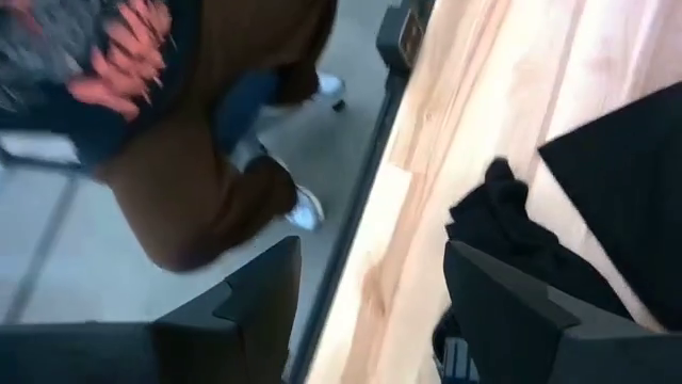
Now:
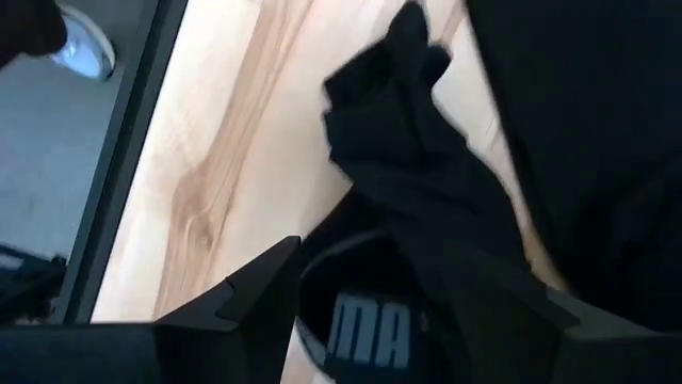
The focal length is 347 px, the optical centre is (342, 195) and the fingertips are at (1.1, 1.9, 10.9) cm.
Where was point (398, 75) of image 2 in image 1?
[490, 199]
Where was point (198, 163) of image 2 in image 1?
[378, 262]
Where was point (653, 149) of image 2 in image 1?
out of view
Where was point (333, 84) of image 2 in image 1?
[454, 209]
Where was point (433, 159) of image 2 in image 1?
[523, 249]
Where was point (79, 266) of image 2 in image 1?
[307, 323]
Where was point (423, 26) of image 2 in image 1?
[508, 170]
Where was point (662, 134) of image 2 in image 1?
out of view
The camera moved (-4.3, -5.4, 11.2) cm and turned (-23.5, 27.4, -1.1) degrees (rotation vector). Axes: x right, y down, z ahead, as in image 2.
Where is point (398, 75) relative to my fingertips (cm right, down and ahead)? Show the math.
In image 1: (490, 199)
Lens distortion: small
Corrected for the turn = (490, 199) rotated by (23.5, -27.4, 1.1) degrees = (319, 53)
Shift in x = 319 − 398 = -79 px
Pixels from centre = 319 − 342 = -23 px
Depth = (focal length × move right − pixels from centre × move ahead) / shift = (347 × (-4.3) − (-23) × 11.2) / (-79) = (-1492.1 − (-257.6)) / (-79) = -1234.5 / (-79) = 15.6 cm
Right of the camera = (x − centre x) × depth / focal length = (398 − 342) × 15.6 / 347 = 2.5 cm
Down from the camera = (y − centre y) × depth / focal length = (75 − 195) × 15.6 / 347 = -5.4 cm
From the fingertips = (right, down, depth) − fingertips = (2.5, -5.4, 15.6) − (1.1, 1.9, 10.9) = (1.4, -7.3, 4.7) cm
If I closed now, would that point be between the fingertips? no
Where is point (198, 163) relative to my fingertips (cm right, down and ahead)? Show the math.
In image 1: (378, 262)
Lens distortion: small
Corrected for the turn = (378, 262) rotated by (23.5, -27.4, 1.1) degrees = (203, 113)
Shift in y = 113 − 163 = -50 px
Pixels from centre = 113 − 195 = -82 px
Depth = (focal length × move down − pixels from centre × move ahead) / shift = (347 × (-5.4) − (-82) × 11.2) / (-50) = (-1873.8 − (-918.4)) / (-50) = -955.4 / (-50) = 19.1 cm
Right of the camera = (x − centre x) × depth / focal length = (198 − 342) × 19.1 / 347 = -7.9 cm
Down from the camera = (y − centre y) × depth / focal length = (163 − 195) × 19.1 / 347 = -1.8 cm
From the fingertips = (right, down, depth) − fingertips = (-7.9, -1.8, 19.1) − (1.1, 1.9, 10.9) = (-9.0, -3.7, 8.2) cm
If I closed now, would that point be between the fingertips? no
